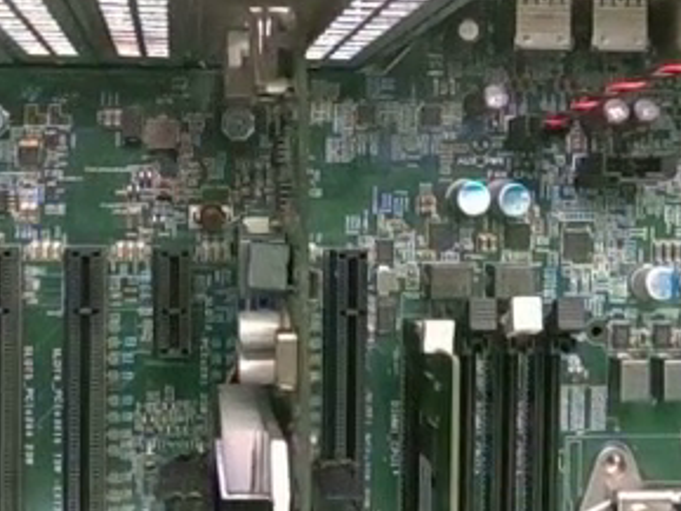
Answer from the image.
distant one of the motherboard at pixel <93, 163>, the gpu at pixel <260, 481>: the motherboard
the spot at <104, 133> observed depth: 215 mm
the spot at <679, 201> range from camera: 240 mm
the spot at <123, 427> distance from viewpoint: 219 mm
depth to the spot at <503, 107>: 220 mm
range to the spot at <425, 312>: 231 mm
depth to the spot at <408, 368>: 228 mm
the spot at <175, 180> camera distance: 218 mm
